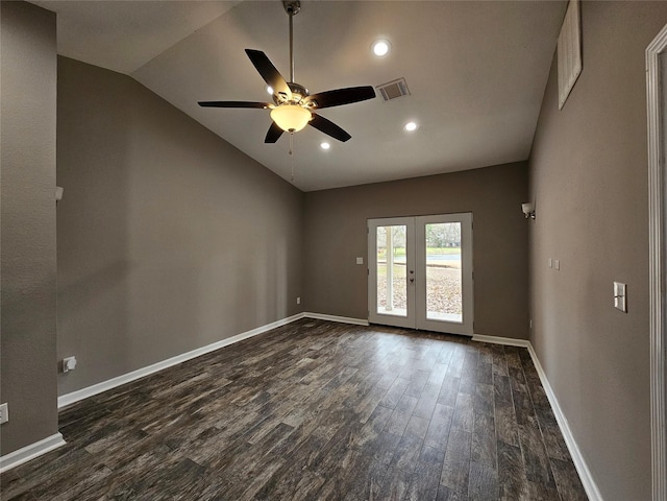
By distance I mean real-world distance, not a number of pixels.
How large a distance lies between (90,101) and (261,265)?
2985 millimetres

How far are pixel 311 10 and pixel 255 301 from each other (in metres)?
3.95

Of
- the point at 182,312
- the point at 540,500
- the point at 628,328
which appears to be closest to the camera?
the point at 628,328

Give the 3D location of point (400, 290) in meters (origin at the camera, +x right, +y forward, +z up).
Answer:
(1.22, 5.04, -0.73)

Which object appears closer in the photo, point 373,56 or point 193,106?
point 373,56

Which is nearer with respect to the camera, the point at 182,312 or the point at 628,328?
the point at 628,328

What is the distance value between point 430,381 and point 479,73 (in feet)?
10.3

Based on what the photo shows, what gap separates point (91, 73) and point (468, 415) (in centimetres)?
487

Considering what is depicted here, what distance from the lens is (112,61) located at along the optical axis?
279cm

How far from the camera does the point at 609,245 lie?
139 cm

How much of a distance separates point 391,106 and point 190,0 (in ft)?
6.80

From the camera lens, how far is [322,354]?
3840mm

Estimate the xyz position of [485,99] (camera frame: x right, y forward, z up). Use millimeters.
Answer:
(1606, 2928, 1595)

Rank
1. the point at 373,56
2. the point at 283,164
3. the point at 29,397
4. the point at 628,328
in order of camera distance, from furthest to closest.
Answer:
1. the point at 283,164
2. the point at 373,56
3. the point at 29,397
4. the point at 628,328

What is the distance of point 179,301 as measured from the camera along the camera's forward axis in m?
3.61

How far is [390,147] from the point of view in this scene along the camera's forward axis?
13.2 ft

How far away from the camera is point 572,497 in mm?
1590

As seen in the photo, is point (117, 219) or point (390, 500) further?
point (117, 219)

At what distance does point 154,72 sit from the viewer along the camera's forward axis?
303 cm

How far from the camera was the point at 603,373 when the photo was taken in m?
1.46

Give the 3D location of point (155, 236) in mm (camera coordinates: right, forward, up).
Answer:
(-2170, 3375, 172)

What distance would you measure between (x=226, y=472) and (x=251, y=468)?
0.16 m

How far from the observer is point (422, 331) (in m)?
4.82
